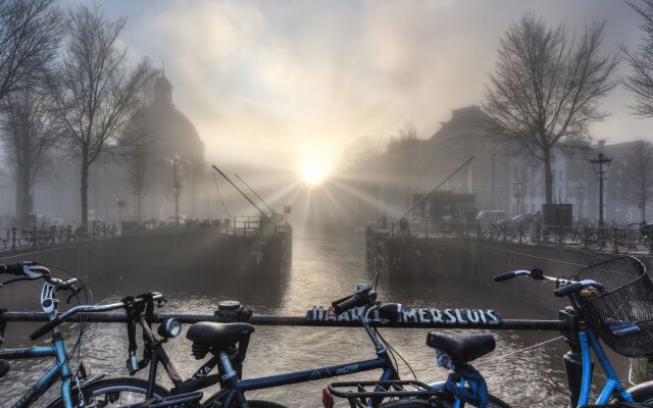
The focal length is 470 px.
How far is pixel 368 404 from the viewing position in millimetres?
2520

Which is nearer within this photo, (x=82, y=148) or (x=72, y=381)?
(x=72, y=381)

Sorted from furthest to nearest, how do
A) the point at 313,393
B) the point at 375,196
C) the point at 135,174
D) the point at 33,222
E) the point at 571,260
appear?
the point at 375,196, the point at 135,174, the point at 33,222, the point at 571,260, the point at 313,393

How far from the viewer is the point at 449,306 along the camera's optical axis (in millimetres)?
22156

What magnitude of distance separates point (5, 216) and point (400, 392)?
57.0 m

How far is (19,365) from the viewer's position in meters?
11.8

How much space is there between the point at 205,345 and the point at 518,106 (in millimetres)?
27946

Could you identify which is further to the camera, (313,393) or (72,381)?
(313,393)

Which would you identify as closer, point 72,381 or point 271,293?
point 72,381

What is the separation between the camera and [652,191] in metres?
57.6

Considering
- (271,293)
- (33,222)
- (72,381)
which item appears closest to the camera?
(72,381)

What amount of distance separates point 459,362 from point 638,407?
3.33 feet

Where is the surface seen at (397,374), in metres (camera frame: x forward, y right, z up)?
(2.79, 0.42, -1.02)

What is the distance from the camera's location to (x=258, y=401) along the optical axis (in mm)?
2711

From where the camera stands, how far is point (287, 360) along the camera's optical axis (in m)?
13.6

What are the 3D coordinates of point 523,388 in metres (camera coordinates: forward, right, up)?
(11.52, 4.87, -4.54)

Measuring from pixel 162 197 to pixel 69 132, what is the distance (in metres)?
41.6

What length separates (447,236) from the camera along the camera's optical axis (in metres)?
35.1

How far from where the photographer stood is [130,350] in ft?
9.08

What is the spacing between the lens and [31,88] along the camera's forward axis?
2028 centimetres

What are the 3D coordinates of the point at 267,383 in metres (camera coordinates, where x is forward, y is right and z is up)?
(2.73, -0.34, -1.04)

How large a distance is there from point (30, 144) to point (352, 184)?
48855 millimetres

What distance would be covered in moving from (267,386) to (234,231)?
3531cm
